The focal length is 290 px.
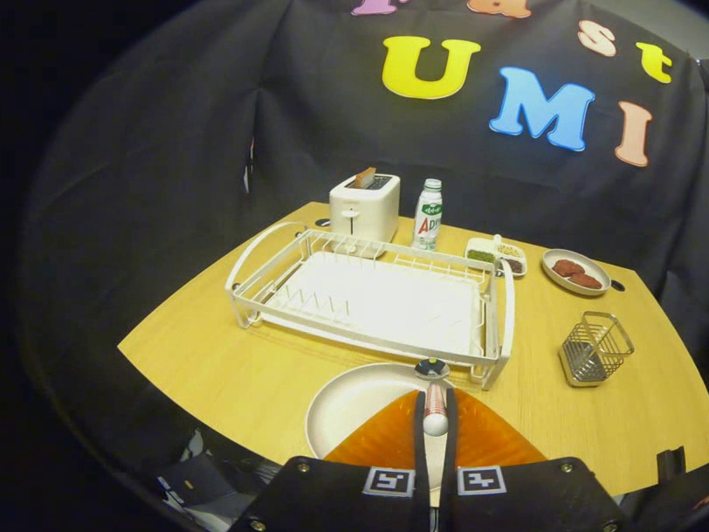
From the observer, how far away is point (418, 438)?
0.286ft

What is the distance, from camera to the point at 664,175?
539mm

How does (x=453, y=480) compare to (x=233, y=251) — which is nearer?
(x=453, y=480)

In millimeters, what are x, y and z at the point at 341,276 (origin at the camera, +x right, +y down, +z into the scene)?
(-25, 23, 560)

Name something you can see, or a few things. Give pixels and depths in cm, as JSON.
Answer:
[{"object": "white toaster", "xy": [364, 207], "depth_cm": 56.5}, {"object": "white dish rack", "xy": [373, 296], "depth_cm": 50.2}, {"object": "small divided dish", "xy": [494, 252], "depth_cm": 65.5}, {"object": "bottle", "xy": [427, 214], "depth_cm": 57.6}, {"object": "cream plate", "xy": [351, 402], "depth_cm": 30.2}, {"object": "counter", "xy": [223, 366], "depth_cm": 37.1}]

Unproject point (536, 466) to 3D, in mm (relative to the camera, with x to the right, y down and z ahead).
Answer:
(46, 68, 50)

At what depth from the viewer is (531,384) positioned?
1.025 ft

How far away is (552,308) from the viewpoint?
464mm

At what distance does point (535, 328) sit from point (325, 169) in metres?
0.908

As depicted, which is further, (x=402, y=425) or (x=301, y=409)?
(x=301, y=409)

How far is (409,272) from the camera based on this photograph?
565 mm

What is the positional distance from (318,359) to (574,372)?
1.212ft

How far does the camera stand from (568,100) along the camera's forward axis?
61.7 centimetres

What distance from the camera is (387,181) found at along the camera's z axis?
0.687 meters

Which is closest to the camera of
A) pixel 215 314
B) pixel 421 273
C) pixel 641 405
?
pixel 641 405

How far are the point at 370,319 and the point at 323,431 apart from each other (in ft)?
0.738

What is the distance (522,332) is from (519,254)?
1.053 ft

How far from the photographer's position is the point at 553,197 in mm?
795
